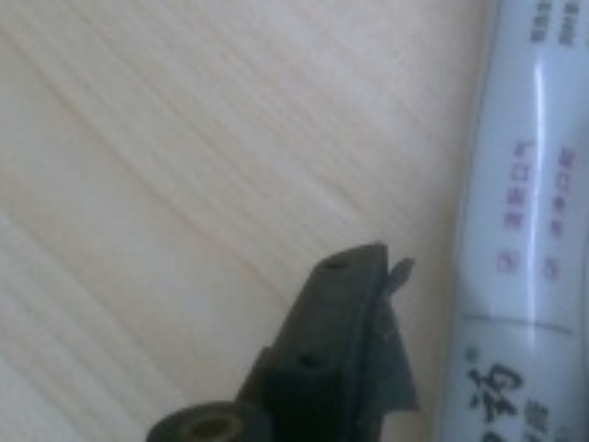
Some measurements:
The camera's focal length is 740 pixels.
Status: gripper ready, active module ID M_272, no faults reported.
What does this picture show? A blurry close-up of a pale wood-grain surface with a dark gripper part at the bottom and a whitish tube with Chinese writing on the right.
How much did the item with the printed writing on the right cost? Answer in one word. Unknown
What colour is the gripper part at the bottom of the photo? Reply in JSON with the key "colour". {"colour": "black"}
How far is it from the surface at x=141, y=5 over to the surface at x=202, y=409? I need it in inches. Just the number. 3.6
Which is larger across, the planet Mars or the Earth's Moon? Mars is larger across than the Earth's Moon.
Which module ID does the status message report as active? The active module ID is M_272.
